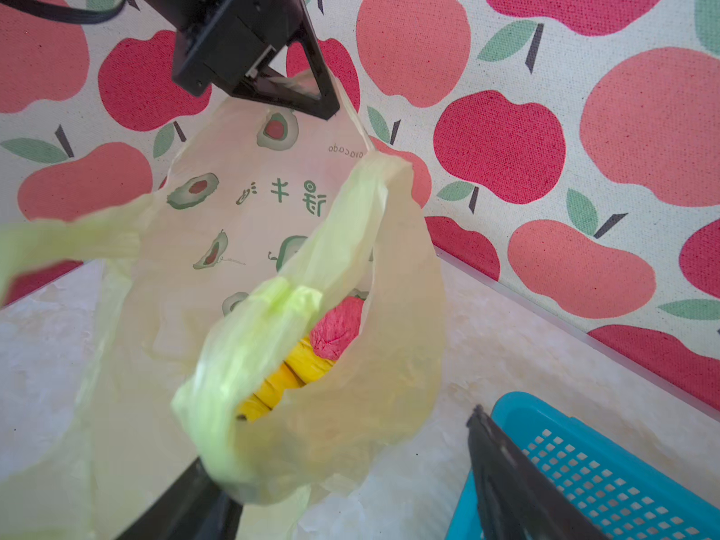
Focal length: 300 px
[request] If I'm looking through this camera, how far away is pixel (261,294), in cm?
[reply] roughly 8.6 centimetres
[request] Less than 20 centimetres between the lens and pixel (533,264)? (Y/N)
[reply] N
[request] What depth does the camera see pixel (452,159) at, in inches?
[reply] roughly 19.0 inches
